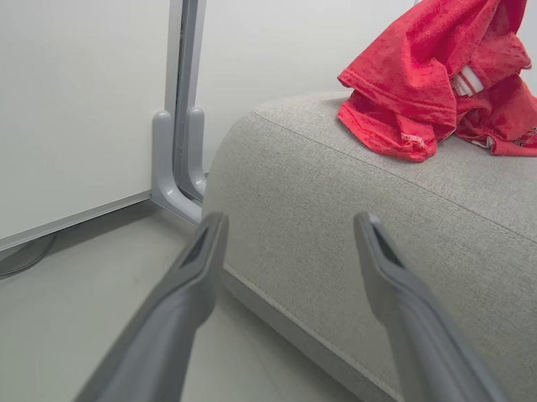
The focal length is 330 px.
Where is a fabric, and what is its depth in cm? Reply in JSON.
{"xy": [403, 110], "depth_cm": 35.7}
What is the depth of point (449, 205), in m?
0.301
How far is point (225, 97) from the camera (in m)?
0.734
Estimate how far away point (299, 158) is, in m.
0.369
